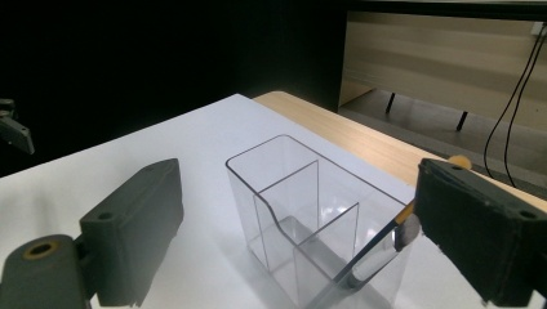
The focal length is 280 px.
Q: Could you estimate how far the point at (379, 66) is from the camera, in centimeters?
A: 145.5 cm
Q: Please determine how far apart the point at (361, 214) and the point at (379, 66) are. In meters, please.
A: 1.444 m
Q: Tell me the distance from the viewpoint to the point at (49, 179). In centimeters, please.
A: 40.5 cm
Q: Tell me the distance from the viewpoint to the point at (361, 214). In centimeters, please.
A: 19.4 cm
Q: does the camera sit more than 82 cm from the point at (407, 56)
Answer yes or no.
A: yes
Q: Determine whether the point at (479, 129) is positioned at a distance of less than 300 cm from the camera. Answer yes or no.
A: yes
